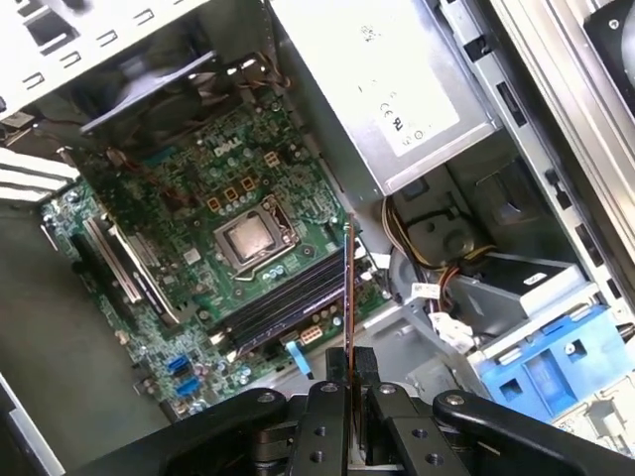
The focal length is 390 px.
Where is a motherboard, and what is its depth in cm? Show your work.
Location: (203, 245)
Endpoints: (96, 303), (330, 187)
Span in pixels = sqrt((330 - 96)^2 + (303 - 187)^2) = 261 px
True span: about 24.3 cm
Depth = focal length * true span / span in pixels = 390 * 24.3 / 261 = 36.3 cm
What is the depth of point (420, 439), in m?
0.089
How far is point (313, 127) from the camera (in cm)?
33.3
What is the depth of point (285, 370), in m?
0.382
